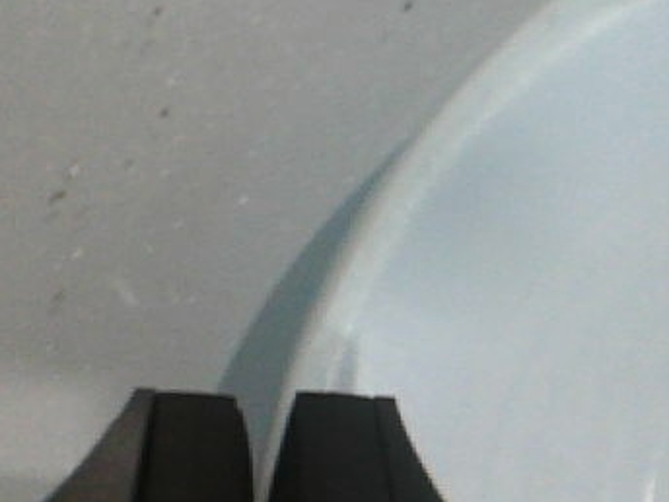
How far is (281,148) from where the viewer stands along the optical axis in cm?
13.4

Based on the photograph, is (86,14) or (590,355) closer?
(86,14)

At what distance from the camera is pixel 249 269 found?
0.137 metres

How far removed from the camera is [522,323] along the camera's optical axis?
0.144m

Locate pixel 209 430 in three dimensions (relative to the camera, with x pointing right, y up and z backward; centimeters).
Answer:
(-1.4, -2.0, -10.5)

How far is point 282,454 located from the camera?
0.355 ft

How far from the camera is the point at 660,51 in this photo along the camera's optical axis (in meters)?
0.140

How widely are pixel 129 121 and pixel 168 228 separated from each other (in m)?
0.016

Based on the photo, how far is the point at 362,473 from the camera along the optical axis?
3.90 inches

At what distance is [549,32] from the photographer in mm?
136

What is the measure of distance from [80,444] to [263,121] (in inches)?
2.11

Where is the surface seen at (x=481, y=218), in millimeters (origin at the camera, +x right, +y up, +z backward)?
(21, 5, -138)

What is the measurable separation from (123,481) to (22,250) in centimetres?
4.8

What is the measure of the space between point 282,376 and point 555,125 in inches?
2.09

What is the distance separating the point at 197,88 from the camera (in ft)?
0.423

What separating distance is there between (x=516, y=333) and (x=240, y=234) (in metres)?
0.044

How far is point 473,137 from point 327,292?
30 mm

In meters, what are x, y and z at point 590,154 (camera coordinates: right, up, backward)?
(0.037, 0.014, -0.140)

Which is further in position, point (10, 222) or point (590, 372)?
point (590, 372)

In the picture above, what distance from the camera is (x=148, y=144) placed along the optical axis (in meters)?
0.129

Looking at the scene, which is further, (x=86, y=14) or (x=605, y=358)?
(x=605, y=358)
